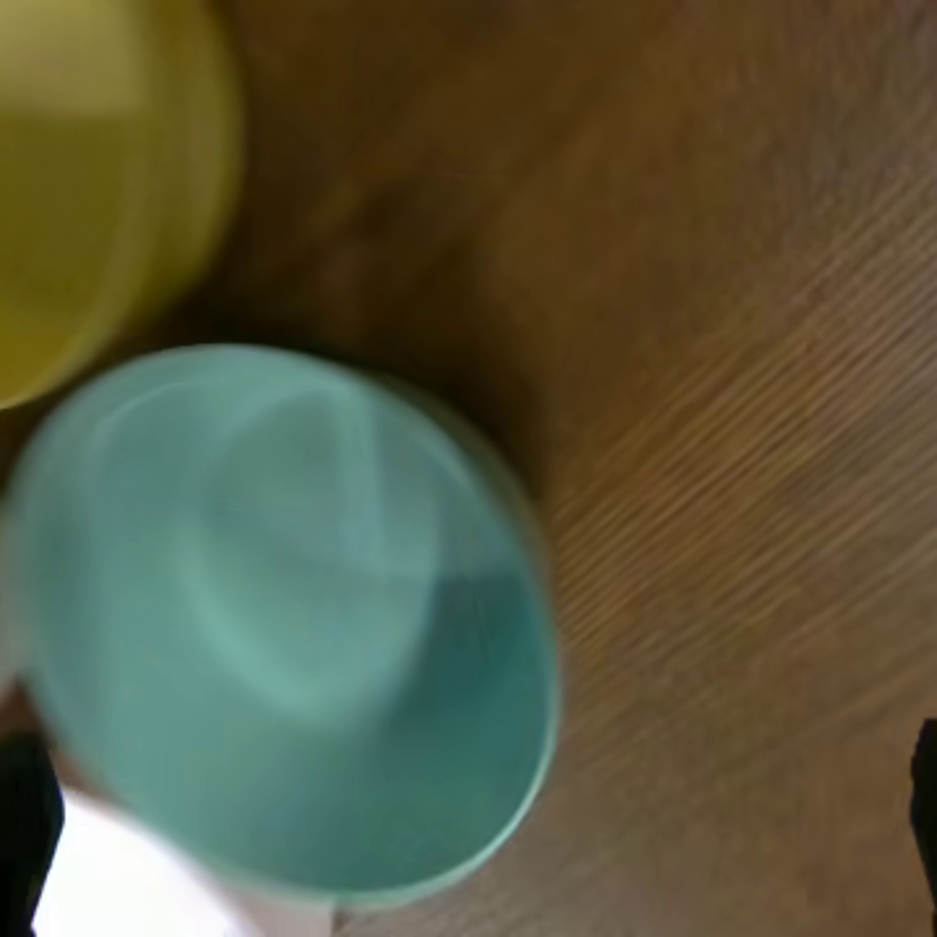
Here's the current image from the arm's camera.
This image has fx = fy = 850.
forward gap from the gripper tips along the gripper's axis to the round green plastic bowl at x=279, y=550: 4 inches
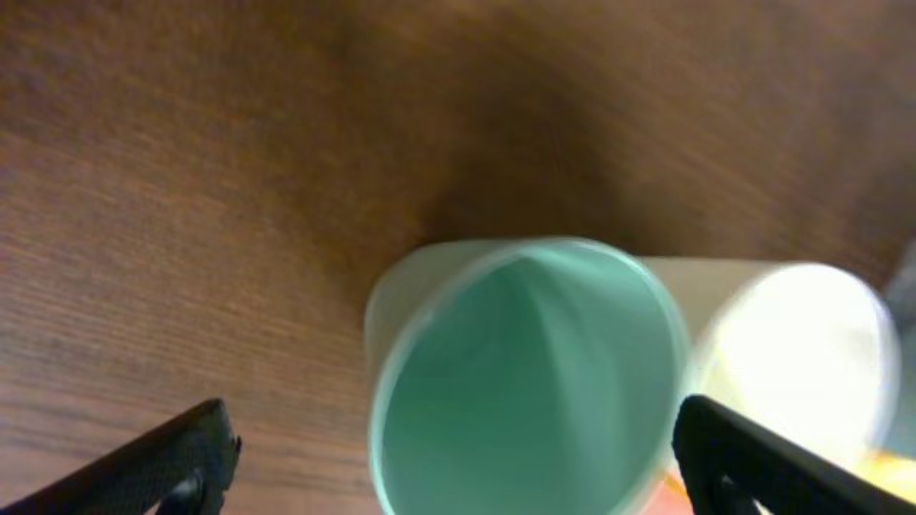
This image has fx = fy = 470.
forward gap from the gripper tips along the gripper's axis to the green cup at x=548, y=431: 1 inch
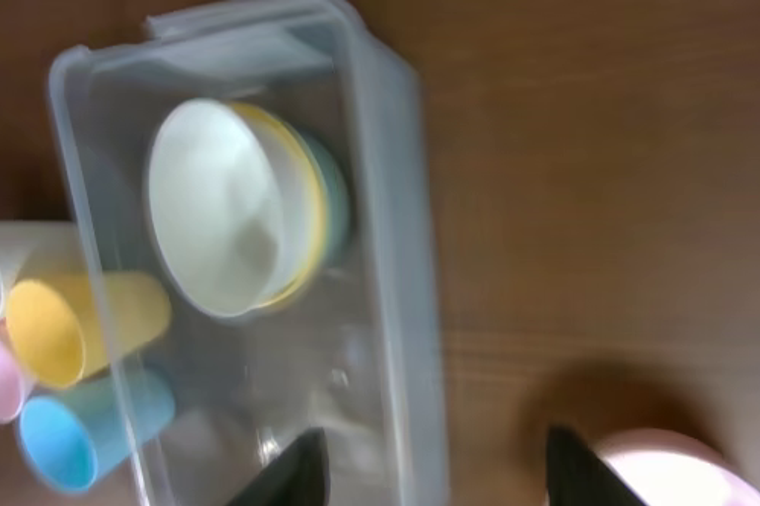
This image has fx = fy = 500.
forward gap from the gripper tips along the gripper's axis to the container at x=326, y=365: 9 inches
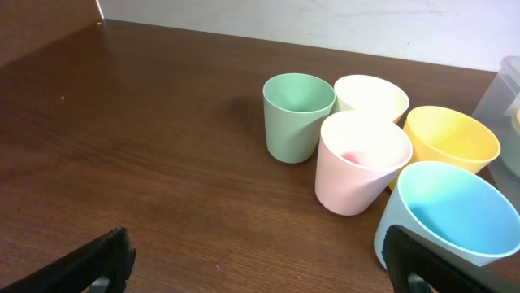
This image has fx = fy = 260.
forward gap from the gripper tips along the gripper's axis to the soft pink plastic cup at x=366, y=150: 7 inches
